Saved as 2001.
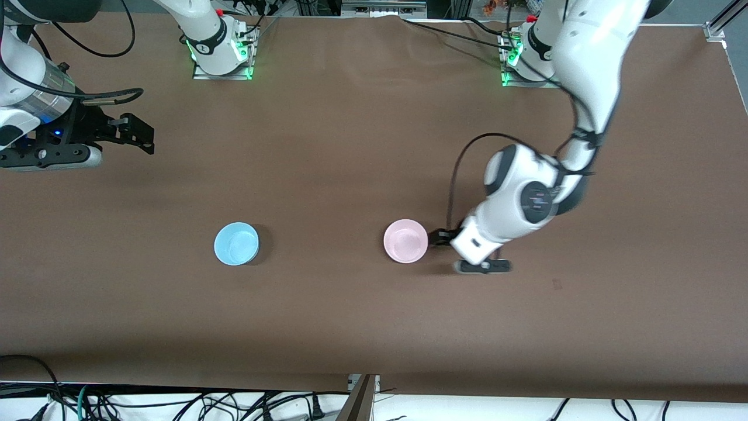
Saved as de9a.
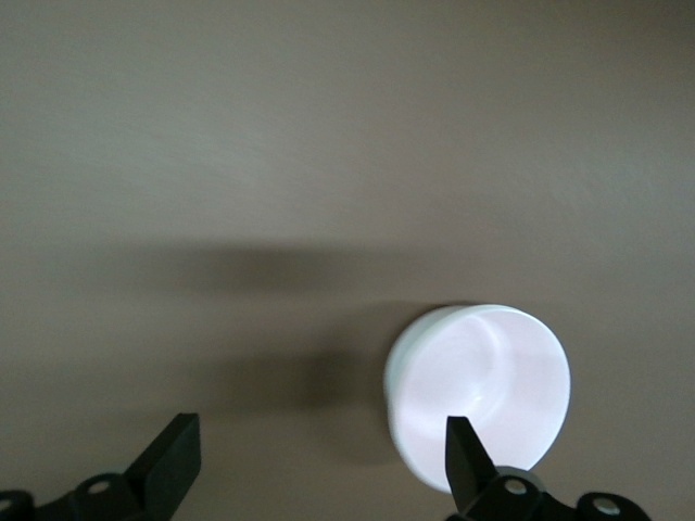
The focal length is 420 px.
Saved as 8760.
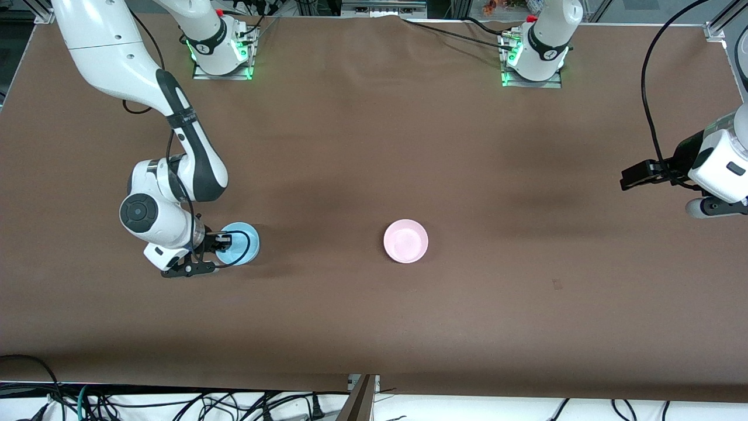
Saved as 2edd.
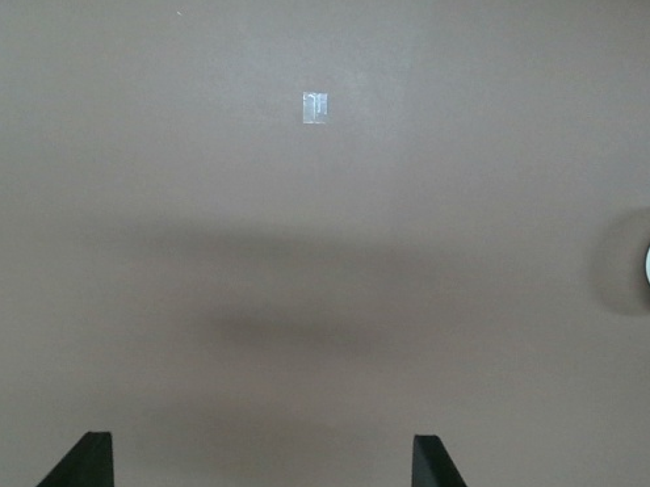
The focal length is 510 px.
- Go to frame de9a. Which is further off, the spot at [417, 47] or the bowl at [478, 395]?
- Looks like the bowl at [478, 395].
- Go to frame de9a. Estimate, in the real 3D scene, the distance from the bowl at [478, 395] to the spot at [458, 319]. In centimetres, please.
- Around 7.8 centimeters, point to point.
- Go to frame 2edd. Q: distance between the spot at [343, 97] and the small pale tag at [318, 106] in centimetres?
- Best guess: 2.7 centimeters.
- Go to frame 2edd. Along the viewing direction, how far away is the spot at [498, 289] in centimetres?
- Its depth is about 56.2 centimeters.
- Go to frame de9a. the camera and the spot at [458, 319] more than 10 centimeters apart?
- yes
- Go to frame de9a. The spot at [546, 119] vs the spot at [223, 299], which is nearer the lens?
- The spot at [223, 299].
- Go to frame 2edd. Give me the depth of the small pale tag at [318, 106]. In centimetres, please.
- 51.7 centimeters, roughly.
